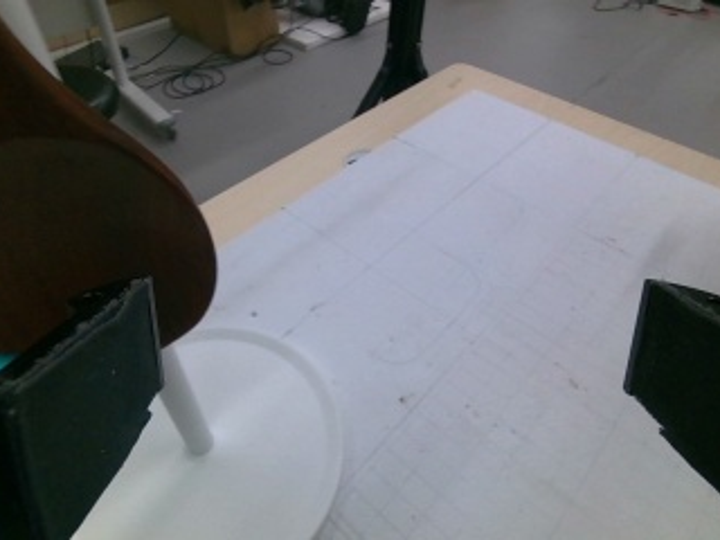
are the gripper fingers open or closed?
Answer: Open, spread wide apart
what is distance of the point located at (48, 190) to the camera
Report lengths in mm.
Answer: 118 mm
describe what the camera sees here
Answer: A table covered with marked-up white paper, with a round white base and post and a brown rounded object on the left, dark gripper fingers at both sides, and cables on a grey floor behind.
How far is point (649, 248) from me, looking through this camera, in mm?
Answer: 533 mm
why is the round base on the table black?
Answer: It's not black, it's white
